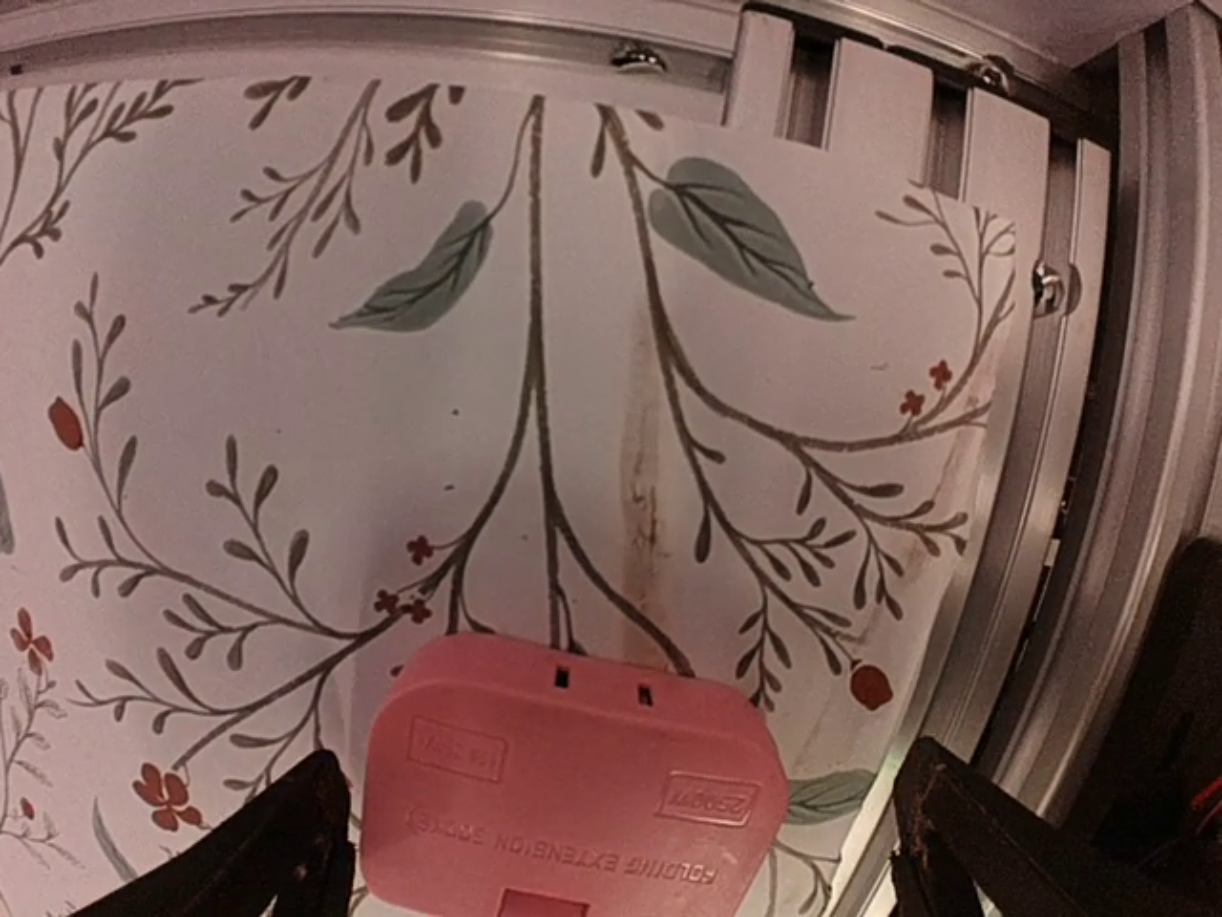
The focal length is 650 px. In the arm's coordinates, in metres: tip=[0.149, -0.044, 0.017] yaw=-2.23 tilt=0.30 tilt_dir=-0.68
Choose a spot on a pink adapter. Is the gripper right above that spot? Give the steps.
Pink adapter: at (545, 782)
Where the gripper would land: (621, 791)
Gap right in the picture ≈ -0.011 m
Gap up in the picture ≈ 0.006 m
Picture right, in the arm's axes = (cos(yaw), sin(yaw)) = (cos(-2.23), sin(-2.23)) = (-0.612, -0.790)
Picture up, in the arm's axes = (-sin(yaw), cos(yaw)) = (0.790, -0.612)
Move = gap right * picture right + gap up * picture up = -0.011 * (-0.612, -0.790) + 0.006 * (0.790, -0.612) = (0.011, 0.005) m
Target = tip + move = (0.149, -0.044) + (0.011, 0.005) = (0.160, -0.039) m
Length of the move = sqrt(0.011^2 + 0.005^2) = 0.012 m
Lined up (within 0.02 m)? 0.012 < 0.02, so yes
